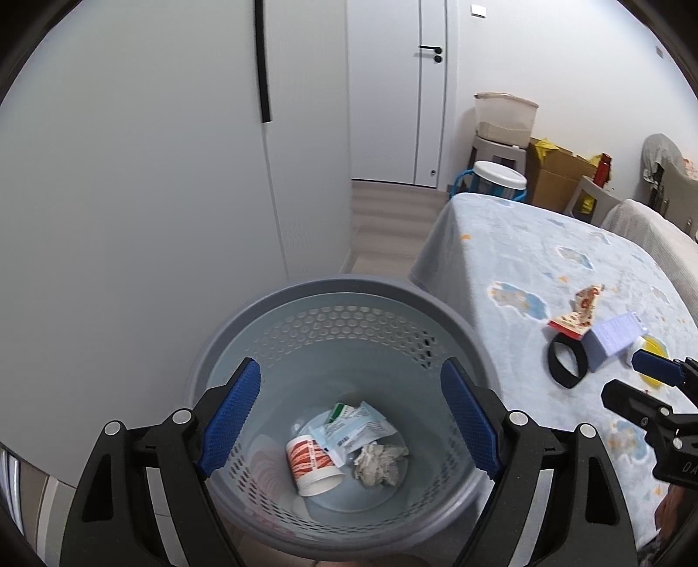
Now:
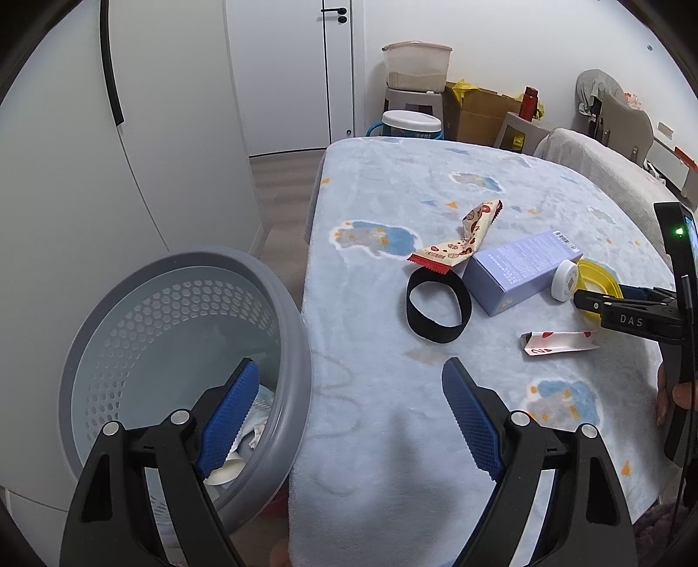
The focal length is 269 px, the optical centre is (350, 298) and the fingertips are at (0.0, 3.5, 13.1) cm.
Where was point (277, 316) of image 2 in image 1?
[481, 358]
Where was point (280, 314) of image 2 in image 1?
[484, 356]
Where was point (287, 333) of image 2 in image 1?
[491, 371]
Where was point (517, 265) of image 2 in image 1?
[613, 338]
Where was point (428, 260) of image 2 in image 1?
[564, 327]
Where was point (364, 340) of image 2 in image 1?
[525, 381]
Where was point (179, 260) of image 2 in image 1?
[363, 285]
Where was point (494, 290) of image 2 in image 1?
[600, 354]
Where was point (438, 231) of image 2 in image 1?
[558, 302]
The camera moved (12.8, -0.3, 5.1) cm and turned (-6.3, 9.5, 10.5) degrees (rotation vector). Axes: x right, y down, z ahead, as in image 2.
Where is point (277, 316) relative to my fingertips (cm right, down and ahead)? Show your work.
Match in image 1: (481, 358)
Lens distortion: too large to triangulate
Depth ≈ 17.4 cm
Right of the camera ≈ -4.9 cm
Down from the camera ≈ 1.3 cm
Offset = (right, down, depth) − fingertips = (-4.9, 1.3, 17.4) − (0.0, 3.5, 13.1) = (-4.9, -2.2, 4.3) cm
Is that point where the fingertips would close? no
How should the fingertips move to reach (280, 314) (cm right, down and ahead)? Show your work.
Match in image 1: (484, 356)
Lens distortion: too large to triangulate
Depth ≈ 17.5 cm
Right of the camera ≈ -4.7 cm
Down from the camera ≈ 1.1 cm
Offset = (right, down, depth) − fingertips = (-4.7, 1.1, 17.5) − (0.0, 3.5, 13.1) = (-4.7, -2.4, 4.4) cm
Is that point where the fingertips would close? no
